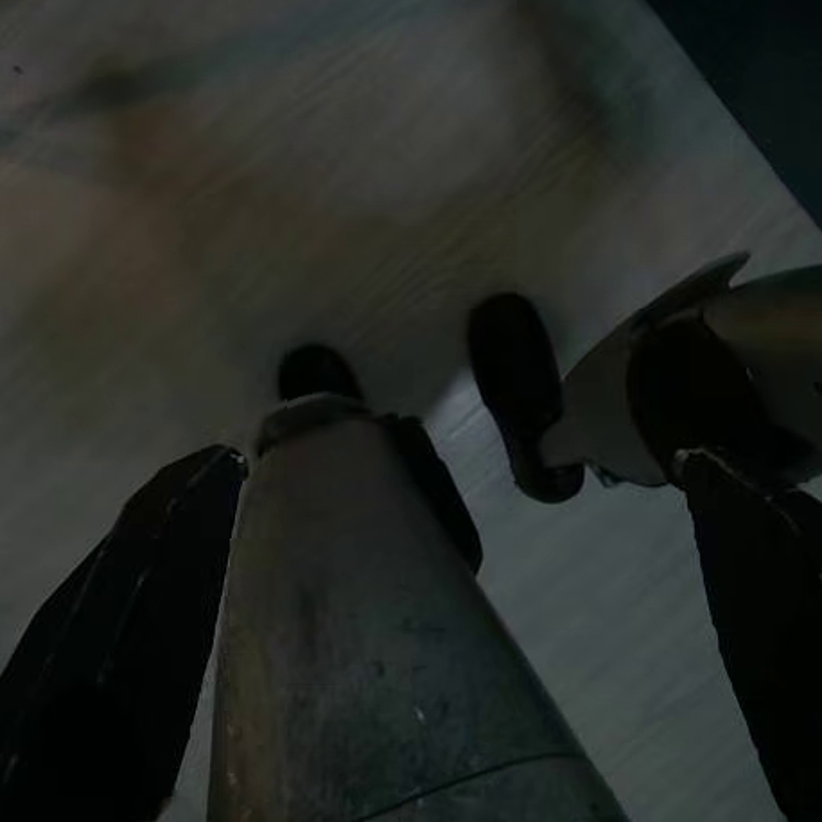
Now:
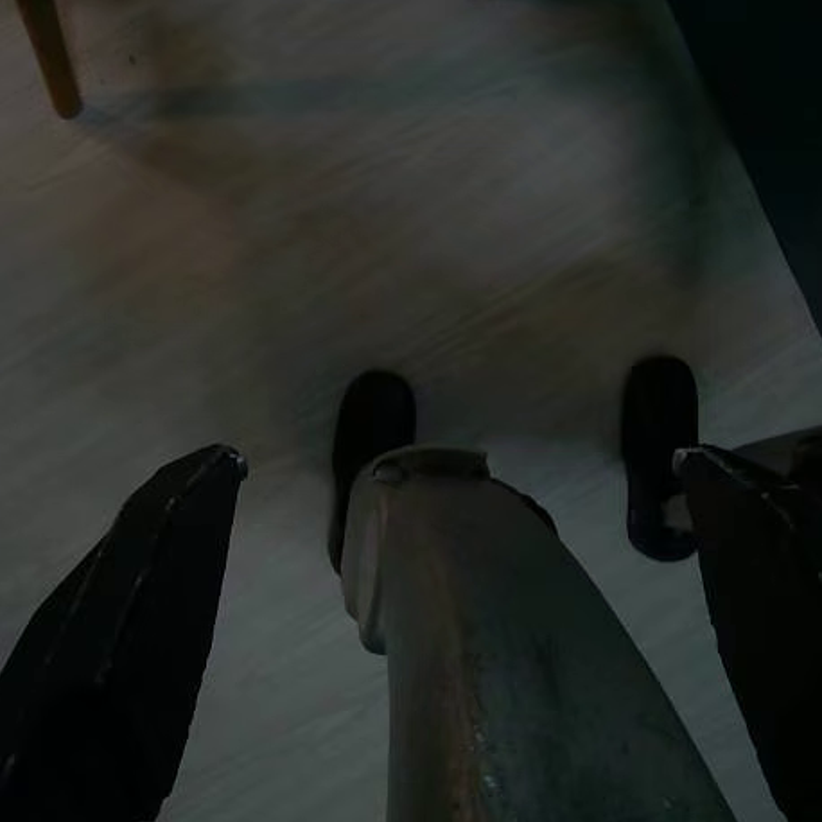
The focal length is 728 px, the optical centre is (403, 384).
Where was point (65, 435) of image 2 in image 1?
[47, 464]
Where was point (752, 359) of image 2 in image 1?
[722, 231]
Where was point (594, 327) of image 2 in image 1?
[552, 235]
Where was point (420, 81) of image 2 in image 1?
[315, 23]
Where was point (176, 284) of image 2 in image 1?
[119, 288]
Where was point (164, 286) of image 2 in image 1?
[107, 292]
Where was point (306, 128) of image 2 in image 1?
[210, 99]
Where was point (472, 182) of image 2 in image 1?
[392, 114]
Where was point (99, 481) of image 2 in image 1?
[92, 502]
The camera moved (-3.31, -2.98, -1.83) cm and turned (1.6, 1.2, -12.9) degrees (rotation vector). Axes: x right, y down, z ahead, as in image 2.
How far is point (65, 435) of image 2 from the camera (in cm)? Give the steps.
In image 1: (47, 464)
Lens distortion: small
With the camera's turn undone = (47, 464) rotated by (-1.6, -1.2, 12.9) degrees = (16, 401)
Shift in x = 16 − 65 = -49 px
Pixels from centre = 16 − 403 = -387 px
Depth = (focal length × move right − pixels from centre × move ahead) ÷ shift = (728 × (-3.31) − (-387) × (-1.83)) ÷ (-49) = (-2409.68 − 708.21) ÷ (-49) = -3117.89 ÷ (-49) = 63.6 cm
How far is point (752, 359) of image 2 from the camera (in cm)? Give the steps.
In image 1: (722, 231)
Lens distortion: small
With the camera's turn undone = (722, 231) rotated by (-1.6, -1.2, 12.9) degrees = (726, 325)
Shift in y = 325 − 359 = -34 px
Pixels from centre = 325 − 384 = -59 px
Depth = (focal length × move down − pixels from centre × move ahead) ÷ shift = (728 × (-2.98) − (-59) × (-1.83)) ÷ (-34) = (-2169.44 − 107.97) ÷ (-34) = -2277.41 ÷ (-34) = 67.0 cm
